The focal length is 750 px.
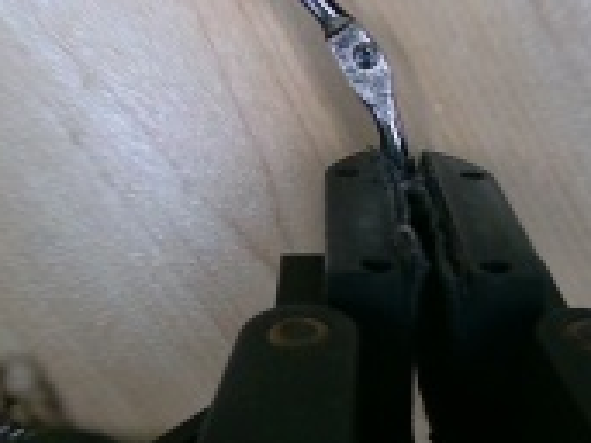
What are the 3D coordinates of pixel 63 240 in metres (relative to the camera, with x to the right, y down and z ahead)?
(-0.035, 0.003, 0.117)

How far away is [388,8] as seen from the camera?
104mm

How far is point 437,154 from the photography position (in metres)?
0.109

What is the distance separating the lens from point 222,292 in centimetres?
11.9

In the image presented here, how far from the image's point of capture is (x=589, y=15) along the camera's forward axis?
0.103 metres

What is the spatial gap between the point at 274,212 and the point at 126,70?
0.098 feet

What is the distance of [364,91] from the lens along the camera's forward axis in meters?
0.105

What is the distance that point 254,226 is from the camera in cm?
11.5

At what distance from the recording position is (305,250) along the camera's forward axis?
0.114 m

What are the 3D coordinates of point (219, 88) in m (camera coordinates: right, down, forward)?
(-0.011, -0.019, 0.109)

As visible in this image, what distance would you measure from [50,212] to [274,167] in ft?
0.114

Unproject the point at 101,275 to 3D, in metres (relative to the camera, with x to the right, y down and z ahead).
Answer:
(-0.030, 0.008, 0.119)

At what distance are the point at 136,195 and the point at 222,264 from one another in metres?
0.017

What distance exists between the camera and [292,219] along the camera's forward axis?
0.376ft

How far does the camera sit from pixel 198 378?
4.87 inches

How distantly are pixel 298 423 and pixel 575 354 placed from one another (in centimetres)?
2.7
